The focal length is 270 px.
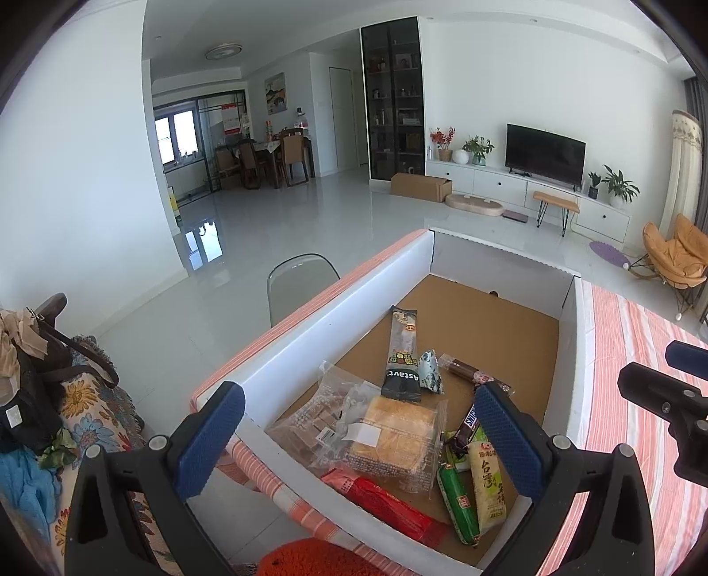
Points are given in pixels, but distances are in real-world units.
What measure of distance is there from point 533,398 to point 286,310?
715 millimetres

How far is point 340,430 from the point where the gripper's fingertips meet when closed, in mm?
169

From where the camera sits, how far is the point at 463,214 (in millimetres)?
2367

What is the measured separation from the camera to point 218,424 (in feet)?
0.252

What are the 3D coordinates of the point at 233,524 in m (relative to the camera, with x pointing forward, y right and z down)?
(0.545, -0.366, 0.644)

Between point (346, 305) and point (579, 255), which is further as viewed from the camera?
point (579, 255)

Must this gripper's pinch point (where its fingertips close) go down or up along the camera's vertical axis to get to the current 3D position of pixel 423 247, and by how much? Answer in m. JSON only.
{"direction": "up", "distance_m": 0.143}

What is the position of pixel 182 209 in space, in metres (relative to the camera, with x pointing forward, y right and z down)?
(3.378, -2.691, -1.471)

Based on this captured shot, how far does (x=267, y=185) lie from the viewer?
3.777 metres

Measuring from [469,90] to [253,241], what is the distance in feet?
8.905

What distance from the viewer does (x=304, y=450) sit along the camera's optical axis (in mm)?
266

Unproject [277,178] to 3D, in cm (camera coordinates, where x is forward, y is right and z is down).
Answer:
(355.1, -117.8, -185.4)

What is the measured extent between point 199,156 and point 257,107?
141.0 cm

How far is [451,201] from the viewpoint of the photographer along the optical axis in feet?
8.233

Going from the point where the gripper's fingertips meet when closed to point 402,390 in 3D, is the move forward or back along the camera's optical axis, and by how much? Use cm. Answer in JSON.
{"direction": "forward", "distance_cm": 15.1}

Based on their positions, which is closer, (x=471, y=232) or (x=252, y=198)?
(x=471, y=232)

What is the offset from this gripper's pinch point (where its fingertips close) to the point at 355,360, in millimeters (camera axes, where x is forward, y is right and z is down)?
(256, -3, 43)

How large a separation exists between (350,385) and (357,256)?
1.535m

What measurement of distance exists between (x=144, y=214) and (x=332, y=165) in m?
3.447

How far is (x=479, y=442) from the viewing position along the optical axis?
0.804 feet

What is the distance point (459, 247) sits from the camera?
1.658 feet

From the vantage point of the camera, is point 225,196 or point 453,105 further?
point 225,196

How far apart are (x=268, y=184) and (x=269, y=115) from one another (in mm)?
1535

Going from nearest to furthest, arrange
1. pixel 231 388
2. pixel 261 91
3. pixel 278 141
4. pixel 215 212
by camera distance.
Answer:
1. pixel 231 388
2. pixel 215 212
3. pixel 278 141
4. pixel 261 91

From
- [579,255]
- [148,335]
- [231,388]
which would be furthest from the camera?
[579,255]

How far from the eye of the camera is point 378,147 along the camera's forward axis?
3055mm

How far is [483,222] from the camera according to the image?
220.2 centimetres
